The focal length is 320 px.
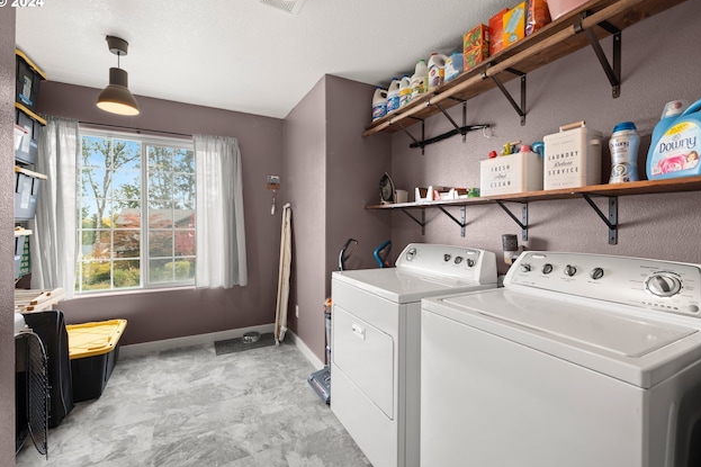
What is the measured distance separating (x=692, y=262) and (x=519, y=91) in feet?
3.64

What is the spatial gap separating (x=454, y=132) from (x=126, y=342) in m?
3.38

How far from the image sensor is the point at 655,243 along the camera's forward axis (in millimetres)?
1234

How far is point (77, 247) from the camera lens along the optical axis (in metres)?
2.78

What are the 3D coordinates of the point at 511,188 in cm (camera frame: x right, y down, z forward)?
(77, -22, 151)

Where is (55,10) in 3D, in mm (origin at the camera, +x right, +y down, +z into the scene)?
(-1636, -1238, 1755)

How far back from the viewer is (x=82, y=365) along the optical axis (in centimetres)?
219

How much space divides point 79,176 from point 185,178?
2.72 feet

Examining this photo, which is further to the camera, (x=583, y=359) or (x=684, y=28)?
(x=684, y=28)

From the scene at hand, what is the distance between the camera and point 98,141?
9.67 ft

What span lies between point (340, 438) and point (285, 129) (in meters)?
2.99

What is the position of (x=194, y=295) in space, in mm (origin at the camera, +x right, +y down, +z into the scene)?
(-1594, 630, 3228)

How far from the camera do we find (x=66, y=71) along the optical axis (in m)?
2.49

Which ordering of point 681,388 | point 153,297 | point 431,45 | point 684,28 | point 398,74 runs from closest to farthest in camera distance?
point 681,388, point 684,28, point 431,45, point 398,74, point 153,297

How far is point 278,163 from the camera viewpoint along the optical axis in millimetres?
3595

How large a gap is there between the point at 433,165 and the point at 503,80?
707mm

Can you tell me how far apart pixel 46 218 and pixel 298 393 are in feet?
8.11

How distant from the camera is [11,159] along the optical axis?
3.22ft

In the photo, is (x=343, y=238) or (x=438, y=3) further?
(x=343, y=238)

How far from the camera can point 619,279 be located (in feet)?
3.60

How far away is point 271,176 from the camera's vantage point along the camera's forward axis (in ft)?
11.7

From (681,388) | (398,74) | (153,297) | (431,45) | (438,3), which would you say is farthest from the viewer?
(153,297)

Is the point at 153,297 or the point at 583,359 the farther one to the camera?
the point at 153,297
